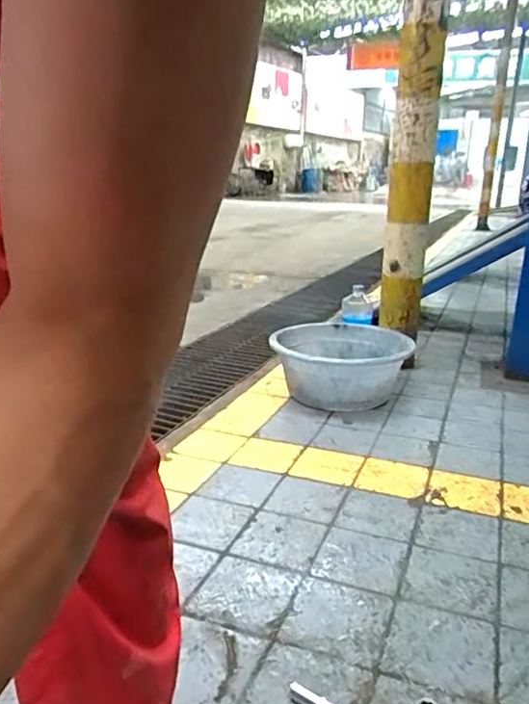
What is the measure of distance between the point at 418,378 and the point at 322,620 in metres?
1.240

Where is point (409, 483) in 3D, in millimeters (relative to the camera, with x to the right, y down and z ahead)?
(330, 300, 1231)

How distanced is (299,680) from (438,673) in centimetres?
19.0

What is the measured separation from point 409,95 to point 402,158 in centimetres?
19.0

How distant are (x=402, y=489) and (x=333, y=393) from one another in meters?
0.447

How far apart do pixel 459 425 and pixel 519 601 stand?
28.61 inches

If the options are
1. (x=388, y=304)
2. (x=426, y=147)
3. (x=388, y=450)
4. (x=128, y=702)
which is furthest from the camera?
(x=388, y=304)

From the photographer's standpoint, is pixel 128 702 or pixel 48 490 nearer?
pixel 48 490

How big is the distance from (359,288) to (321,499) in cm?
111.2

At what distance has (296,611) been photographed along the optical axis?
0.833 meters

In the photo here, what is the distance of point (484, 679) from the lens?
28.11 inches

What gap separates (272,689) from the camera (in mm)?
703

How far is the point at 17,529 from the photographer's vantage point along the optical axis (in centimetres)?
20.0

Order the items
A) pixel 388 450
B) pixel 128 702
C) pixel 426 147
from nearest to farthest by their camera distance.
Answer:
pixel 128 702
pixel 388 450
pixel 426 147

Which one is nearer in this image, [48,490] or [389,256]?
[48,490]

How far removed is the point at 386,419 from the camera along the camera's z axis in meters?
1.578

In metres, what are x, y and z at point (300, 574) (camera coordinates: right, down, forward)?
(0.061, 0.380, 0.924)

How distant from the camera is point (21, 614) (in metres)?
0.199

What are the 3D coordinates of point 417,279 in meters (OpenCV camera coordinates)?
(0.546, -0.254, 1.980)

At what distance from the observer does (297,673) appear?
0.722m

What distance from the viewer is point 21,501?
0.202 meters

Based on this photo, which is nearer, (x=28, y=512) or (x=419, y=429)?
(x=28, y=512)

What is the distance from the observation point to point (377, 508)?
3.664 ft
